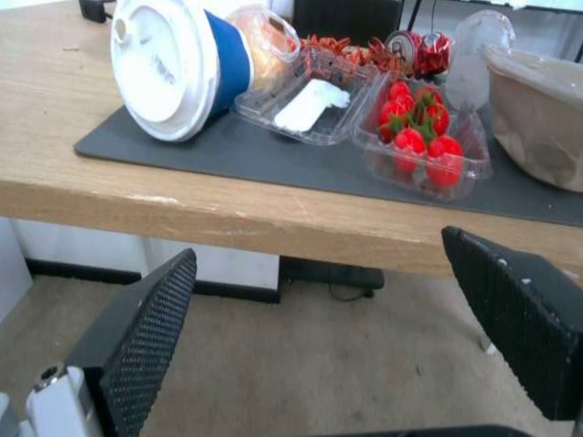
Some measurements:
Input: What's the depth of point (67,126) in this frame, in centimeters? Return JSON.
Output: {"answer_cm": 23.6}
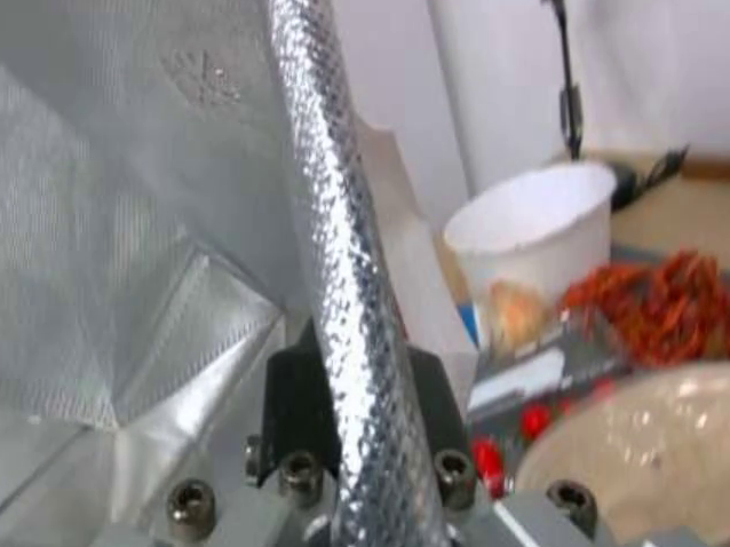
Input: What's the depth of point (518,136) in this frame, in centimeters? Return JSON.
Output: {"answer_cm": 134.9}
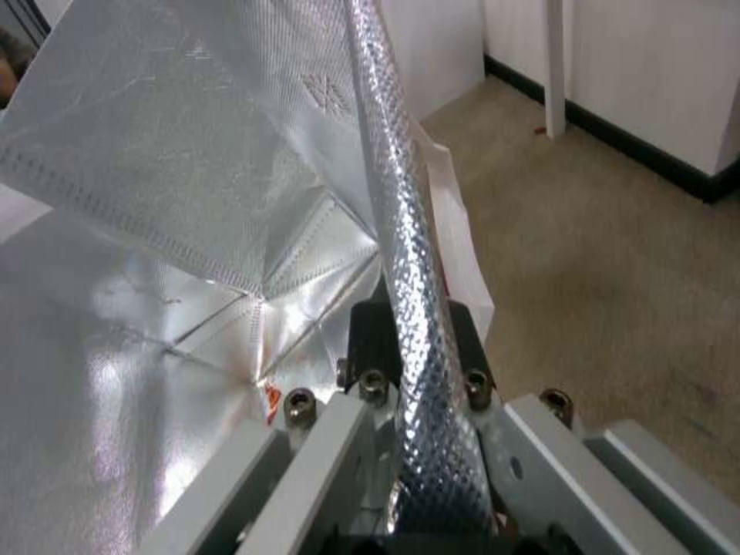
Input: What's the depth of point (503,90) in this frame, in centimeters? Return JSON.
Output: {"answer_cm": 138.7}
